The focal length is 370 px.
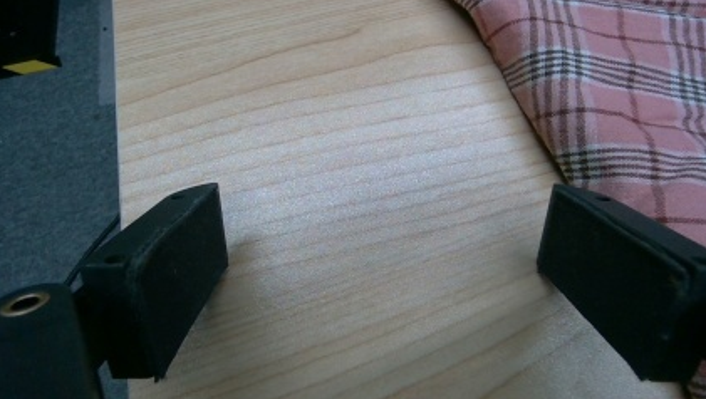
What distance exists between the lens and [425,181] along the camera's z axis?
0.362 ft

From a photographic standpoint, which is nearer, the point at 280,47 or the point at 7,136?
the point at 280,47

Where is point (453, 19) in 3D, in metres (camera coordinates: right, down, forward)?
(0.039, -0.070, 0.141)

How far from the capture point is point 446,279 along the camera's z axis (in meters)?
0.098

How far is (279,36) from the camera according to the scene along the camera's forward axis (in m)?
0.137

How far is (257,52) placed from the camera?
0.436 feet

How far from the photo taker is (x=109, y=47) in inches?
42.06

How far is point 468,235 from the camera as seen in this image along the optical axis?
0.338 ft

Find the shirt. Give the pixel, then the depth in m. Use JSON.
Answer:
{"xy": [616, 81], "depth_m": 0.107}

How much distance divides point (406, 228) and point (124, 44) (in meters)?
0.125

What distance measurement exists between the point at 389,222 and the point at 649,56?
96mm

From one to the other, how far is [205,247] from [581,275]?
0.082 m

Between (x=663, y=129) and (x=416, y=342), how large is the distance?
0.091 m

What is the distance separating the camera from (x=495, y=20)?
121 mm

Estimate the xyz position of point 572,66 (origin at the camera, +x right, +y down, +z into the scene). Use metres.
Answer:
(0.065, -0.040, 0.107)

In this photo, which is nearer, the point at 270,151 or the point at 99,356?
the point at 99,356

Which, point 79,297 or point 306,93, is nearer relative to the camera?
point 79,297

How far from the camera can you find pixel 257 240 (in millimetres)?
103
